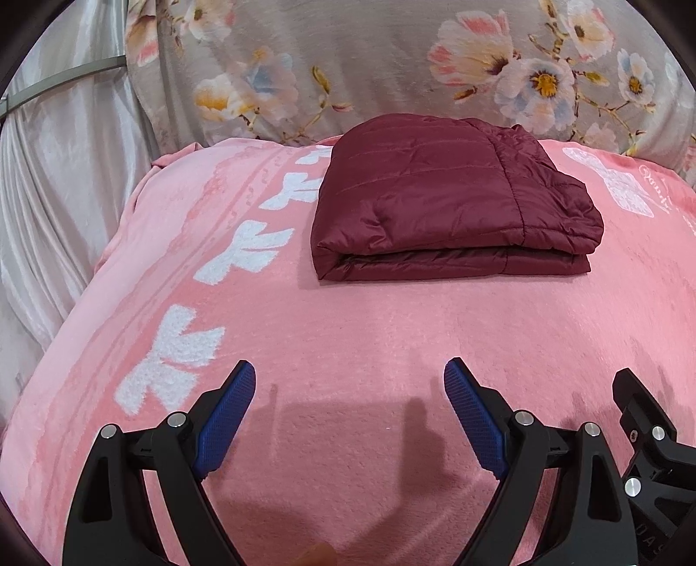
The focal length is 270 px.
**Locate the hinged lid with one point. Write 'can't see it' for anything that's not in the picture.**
can't see it

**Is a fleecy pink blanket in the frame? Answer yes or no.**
yes

